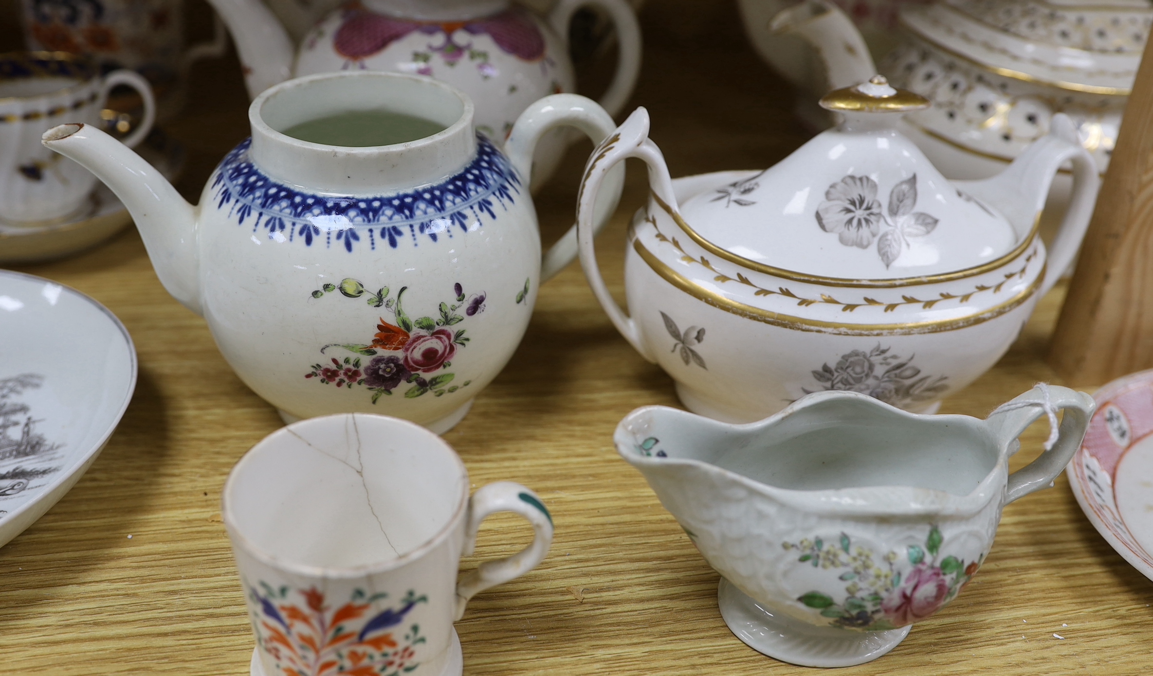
[request] How long is the white porcelain teapot @ (353, 246) physically, in metres? Reply in plain English.
[reply] About 0.188 meters.
